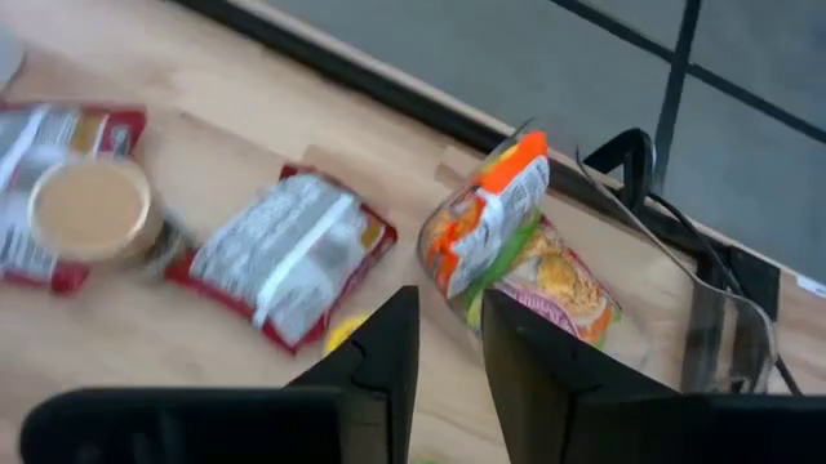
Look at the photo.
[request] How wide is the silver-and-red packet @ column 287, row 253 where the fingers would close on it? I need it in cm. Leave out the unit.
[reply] 9.8
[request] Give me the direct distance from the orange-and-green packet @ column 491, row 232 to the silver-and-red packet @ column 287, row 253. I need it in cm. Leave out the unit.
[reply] 14.3
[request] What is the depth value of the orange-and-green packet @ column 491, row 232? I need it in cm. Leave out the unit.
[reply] 27.7
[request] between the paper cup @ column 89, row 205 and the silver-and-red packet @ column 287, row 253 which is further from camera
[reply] silver-and-red packet
